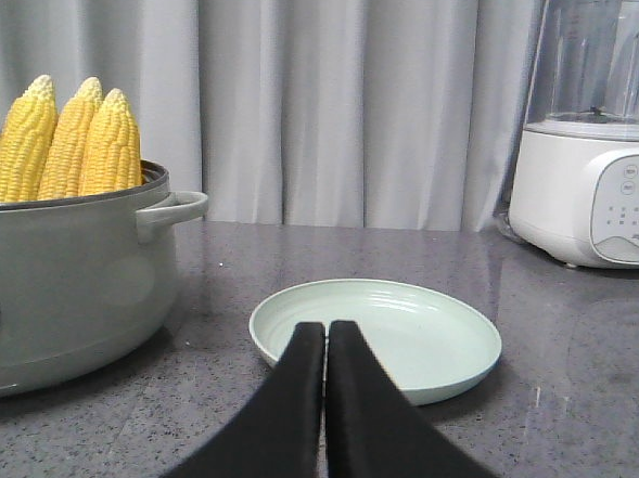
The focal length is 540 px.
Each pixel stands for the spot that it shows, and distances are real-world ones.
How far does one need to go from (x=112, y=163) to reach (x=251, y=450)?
40.7 cm

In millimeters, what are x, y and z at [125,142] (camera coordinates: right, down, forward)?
(-161, -80, 448)

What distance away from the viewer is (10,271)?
12.60 inches

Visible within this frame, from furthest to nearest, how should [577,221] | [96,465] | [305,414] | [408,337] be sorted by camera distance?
[577,221], [408,337], [96,465], [305,414]

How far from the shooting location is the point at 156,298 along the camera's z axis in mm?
409

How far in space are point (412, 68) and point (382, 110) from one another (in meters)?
0.073

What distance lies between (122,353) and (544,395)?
30.8cm

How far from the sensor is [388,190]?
84.4cm

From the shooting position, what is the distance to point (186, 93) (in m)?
0.780

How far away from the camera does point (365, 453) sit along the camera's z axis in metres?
0.069

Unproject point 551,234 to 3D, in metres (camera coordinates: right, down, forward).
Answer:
(0.295, -0.006, 0.680)

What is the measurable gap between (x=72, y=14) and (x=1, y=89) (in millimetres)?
150

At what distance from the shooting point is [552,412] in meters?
0.374

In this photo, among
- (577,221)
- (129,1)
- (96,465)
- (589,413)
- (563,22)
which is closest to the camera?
(96,465)

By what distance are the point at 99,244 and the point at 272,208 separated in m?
0.494

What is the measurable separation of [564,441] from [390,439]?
0.323m

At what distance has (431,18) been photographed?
0.759m

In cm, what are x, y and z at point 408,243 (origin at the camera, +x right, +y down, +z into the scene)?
(12.8, 0.6, 76.8)

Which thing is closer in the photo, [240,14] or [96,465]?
[96,465]

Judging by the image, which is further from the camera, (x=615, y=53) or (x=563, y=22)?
(x=563, y=22)

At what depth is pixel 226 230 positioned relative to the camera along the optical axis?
31.45 inches

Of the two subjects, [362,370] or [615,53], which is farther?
[615,53]

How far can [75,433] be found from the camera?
1.098 ft
